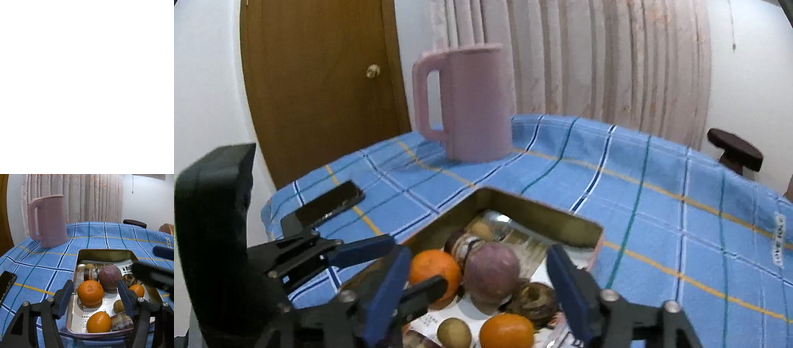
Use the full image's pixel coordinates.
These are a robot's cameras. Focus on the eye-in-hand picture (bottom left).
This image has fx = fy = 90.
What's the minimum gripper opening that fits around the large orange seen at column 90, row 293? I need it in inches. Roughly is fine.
Just about 2 inches.

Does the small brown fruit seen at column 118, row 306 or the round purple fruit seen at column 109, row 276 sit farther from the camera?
The farther one is the round purple fruit.

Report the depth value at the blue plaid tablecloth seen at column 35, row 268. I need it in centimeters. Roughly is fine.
I'd say 22 centimeters.

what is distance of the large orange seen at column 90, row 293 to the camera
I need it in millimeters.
That's 139 millimeters.

